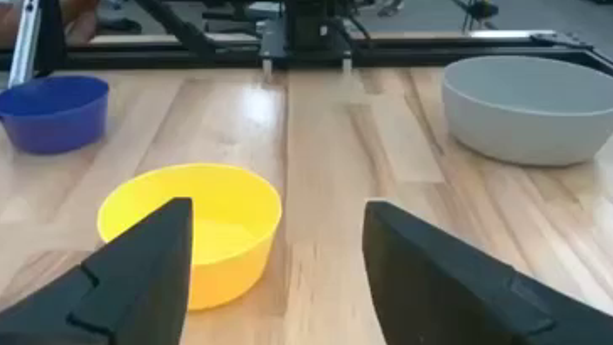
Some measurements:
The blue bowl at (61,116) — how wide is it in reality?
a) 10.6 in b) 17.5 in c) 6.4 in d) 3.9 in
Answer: d) 3.9 in
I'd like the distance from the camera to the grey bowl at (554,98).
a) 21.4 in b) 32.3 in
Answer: a) 21.4 in
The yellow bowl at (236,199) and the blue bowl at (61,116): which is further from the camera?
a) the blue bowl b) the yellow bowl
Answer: a) the blue bowl
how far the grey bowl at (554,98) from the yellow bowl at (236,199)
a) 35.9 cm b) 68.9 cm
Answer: a) 35.9 cm
